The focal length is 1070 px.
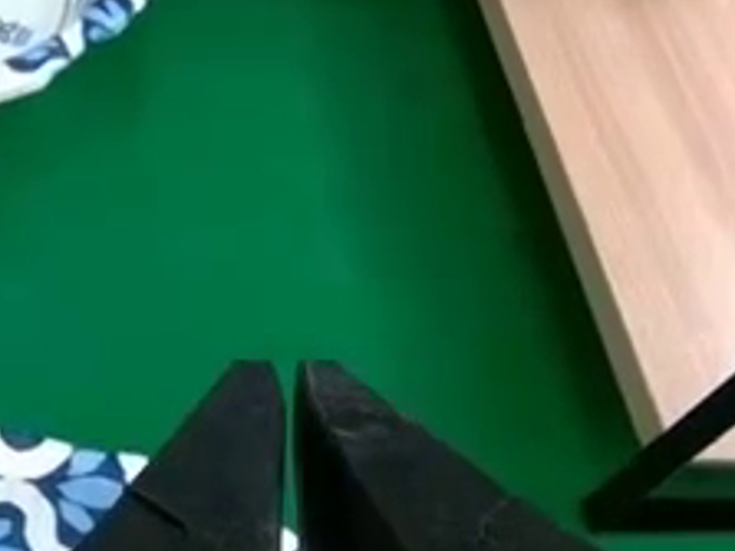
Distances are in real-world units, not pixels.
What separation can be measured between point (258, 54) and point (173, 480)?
0.36m

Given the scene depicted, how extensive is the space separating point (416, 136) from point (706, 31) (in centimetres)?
12.3

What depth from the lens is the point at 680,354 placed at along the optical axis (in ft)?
1.10

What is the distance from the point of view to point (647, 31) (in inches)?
17.02

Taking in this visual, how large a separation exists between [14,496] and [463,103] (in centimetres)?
26.3

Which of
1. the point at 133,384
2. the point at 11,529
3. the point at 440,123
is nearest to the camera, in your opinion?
the point at 11,529

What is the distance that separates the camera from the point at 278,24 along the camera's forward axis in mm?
439

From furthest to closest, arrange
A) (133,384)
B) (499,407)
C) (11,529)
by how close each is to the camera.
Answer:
(499,407) → (133,384) → (11,529)

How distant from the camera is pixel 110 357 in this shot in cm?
32.1

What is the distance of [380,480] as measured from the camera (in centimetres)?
8.1

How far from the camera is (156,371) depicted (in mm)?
323

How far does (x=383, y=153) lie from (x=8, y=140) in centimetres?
14.0

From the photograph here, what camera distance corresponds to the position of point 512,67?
403 millimetres

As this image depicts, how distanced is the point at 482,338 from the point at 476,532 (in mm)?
305

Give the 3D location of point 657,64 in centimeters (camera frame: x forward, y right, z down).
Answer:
(42.0, 10.6, -7.9)

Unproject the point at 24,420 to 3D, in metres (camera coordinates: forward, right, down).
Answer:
(0.298, -0.098, 0.041)

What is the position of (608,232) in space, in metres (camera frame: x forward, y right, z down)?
(0.356, 0.074, -0.014)

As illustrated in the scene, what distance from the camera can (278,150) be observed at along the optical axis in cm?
39.5

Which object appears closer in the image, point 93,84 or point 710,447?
point 710,447

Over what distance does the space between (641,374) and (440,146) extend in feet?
0.45

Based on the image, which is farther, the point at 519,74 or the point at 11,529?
the point at 519,74

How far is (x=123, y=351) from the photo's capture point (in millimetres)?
323

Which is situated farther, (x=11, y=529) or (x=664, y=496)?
(x=664, y=496)
